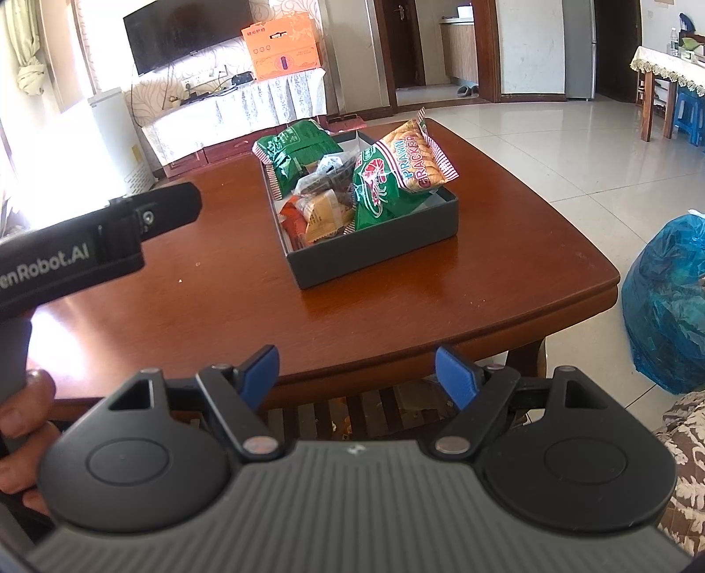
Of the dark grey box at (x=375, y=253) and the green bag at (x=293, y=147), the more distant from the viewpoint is the green bag.
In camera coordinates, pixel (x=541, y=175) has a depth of 136.9 centimeters.
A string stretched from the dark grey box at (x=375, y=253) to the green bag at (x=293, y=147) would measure 23.2 centimeters.
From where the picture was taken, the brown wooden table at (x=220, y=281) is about 32.3 centimeters away.
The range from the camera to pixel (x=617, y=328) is 70.7 centimeters.
